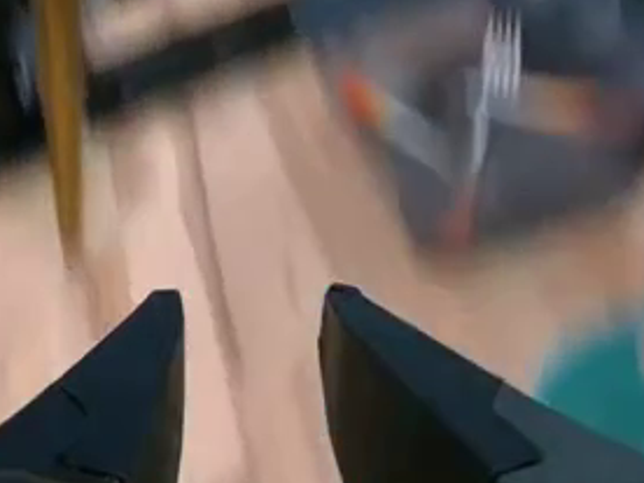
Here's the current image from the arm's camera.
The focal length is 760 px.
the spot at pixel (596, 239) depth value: 40.0 cm
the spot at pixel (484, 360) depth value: 36.9 cm
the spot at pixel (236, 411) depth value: 37.3 cm
